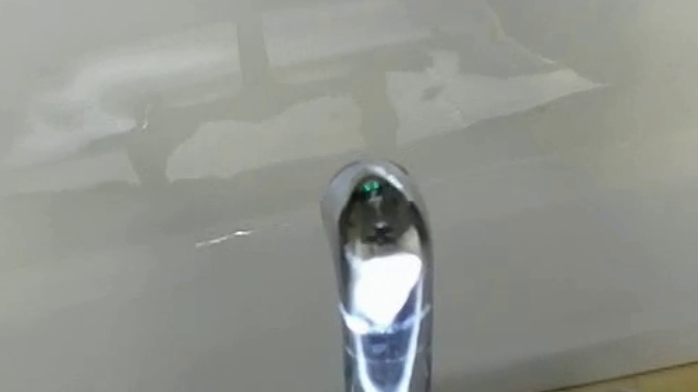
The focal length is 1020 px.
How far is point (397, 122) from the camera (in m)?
0.652
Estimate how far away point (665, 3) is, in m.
0.626
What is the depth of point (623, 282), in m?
0.604
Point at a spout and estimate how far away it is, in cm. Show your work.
Location: (379, 230)
Opposite edges: (343, 360), (430, 355)
Apparent size = √((430 − 343)² + (360 − 355)²) = 87 px
Physical size ≈ 2.7 cm
Depth = focal length × physical size / apparent size = 1020 × 2.7 / 87 = 31.7 cm
